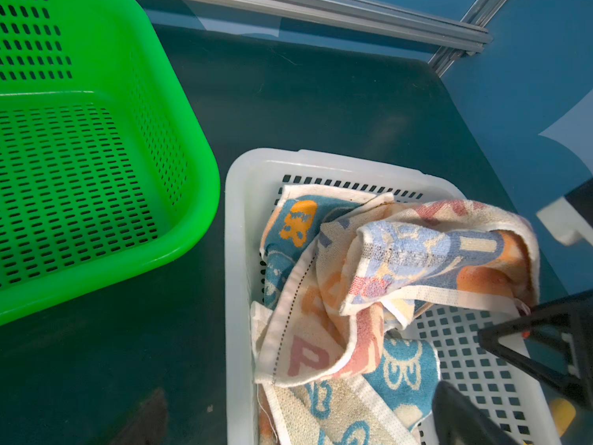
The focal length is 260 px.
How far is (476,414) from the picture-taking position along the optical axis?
7.2 centimetres

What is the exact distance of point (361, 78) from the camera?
1.603 ft

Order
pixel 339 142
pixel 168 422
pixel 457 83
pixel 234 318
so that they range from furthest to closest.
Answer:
pixel 457 83, pixel 339 142, pixel 168 422, pixel 234 318

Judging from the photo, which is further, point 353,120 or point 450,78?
point 450,78

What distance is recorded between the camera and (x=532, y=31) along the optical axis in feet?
1.66

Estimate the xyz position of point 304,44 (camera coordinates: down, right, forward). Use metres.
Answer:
(-0.285, 0.014, 0.468)

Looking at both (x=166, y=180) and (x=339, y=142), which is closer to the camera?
(x=166, y=180)

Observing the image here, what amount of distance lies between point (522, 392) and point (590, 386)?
0.223ft

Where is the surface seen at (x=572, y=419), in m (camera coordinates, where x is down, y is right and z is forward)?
(0.257, 0.386, 0.354)

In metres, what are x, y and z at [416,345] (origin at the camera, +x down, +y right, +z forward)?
(0.110, 0.114, 0.247)

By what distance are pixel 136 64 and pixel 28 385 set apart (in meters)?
0.25

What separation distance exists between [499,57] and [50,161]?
2.505 feet

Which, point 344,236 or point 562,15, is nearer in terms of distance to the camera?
point 344,236

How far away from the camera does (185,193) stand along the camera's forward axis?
22.5cm

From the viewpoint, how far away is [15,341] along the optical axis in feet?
0.65

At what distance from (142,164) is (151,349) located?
17.3cm

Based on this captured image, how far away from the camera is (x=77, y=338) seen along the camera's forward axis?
210mm

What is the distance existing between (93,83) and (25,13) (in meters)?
0.07

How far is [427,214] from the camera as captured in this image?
0.23 metres

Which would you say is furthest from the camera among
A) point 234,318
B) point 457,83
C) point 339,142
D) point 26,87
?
point 457,83

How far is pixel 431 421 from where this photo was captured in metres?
0.24

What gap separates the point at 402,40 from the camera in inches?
21.29

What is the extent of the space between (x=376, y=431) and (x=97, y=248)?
27.9cm
